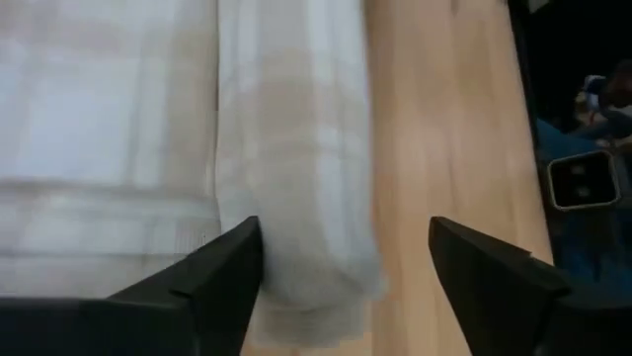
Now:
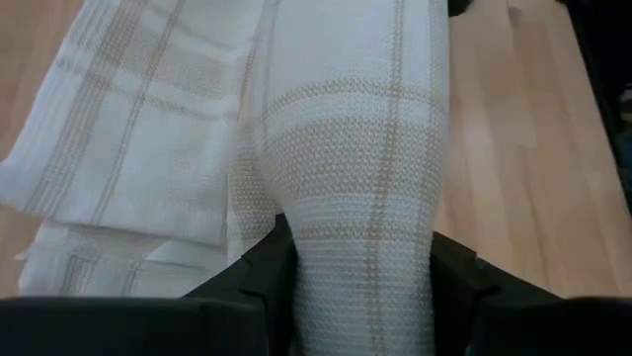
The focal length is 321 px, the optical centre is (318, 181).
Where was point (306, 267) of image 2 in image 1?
moved
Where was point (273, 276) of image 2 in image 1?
on the gripper
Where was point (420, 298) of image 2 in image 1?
moved
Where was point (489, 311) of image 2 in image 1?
on the gripper
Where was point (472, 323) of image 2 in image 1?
on the gripper
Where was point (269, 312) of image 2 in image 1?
on the gripper
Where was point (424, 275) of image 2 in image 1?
on the gripper
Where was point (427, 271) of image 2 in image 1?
on the gripper
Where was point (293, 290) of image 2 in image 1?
on the gripper
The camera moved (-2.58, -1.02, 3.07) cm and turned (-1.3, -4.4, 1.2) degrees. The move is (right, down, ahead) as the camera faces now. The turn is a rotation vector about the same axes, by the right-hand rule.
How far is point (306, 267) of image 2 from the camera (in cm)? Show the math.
Same point in image 1: it moved, so can't triangulate
Depth ≈ 8.5 cm
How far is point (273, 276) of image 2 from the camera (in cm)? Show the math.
Same point in image 1: it moves with the camera, so can't triangulate
Depth ≈ 6.7 cm
